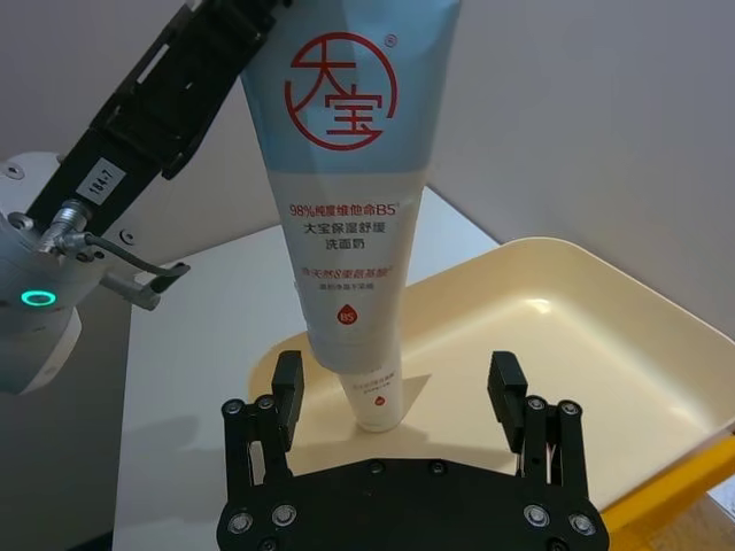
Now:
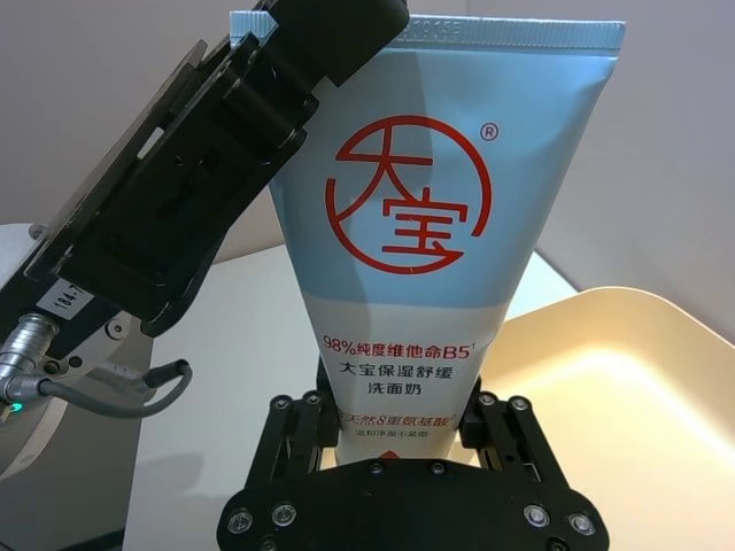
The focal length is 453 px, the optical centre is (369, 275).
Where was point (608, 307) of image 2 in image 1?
[531, 256]
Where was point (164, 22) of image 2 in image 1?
[127, 28]
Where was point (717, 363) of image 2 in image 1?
[615, 290]
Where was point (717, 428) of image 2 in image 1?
[620, 345]
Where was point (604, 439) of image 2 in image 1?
[533, 364]
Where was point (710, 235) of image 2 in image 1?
[600, 184]
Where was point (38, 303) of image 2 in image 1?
[77, 189]
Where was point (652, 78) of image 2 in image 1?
[546, 60]
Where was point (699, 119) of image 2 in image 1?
[581, 90]
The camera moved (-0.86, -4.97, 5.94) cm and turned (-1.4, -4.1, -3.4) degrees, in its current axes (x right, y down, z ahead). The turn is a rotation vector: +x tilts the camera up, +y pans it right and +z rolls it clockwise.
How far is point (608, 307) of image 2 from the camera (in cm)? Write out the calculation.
In image 1: (531, 256)
Lens distortion: small
Corrected for the turn = (531, 256) rotated by (1.4, 4.1, 3.4) degrees = (570, 255)
Disparity in y = 255 − 307 = -52 px
Pixels from centre = 255 − 275 = -20 px
Depth = (focal length × move down − pixels from centre × move ahead) ÷ disparity = (453 × (-4.97) − (-20) × 5.94) ÷ (-52) = (-2251.41 − (-118.8)) ÷ (-52) = -2132.61 ÷ (-52) = 41.0 cm
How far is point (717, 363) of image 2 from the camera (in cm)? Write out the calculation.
In image 1: (615, 290)
Lens distortion: small
Corrected for the turn = (615, 290) rotated by (1.4, 4.1, 3.4) degrees = (657, 295)
Disparity in y = 295 − 363 = -68 px
Pixels from centre = 295 − 275 = 20 px
Depth = (focal length × move down − pixels from centre × move ahead) ÷ disparity = (453 × (-4.97) − 20 × 5.94) ÷ (-68) = (-2251.41 − 118.8) ÷ (-68) = -2370.21 ÷ (-68) = 34.9 cm
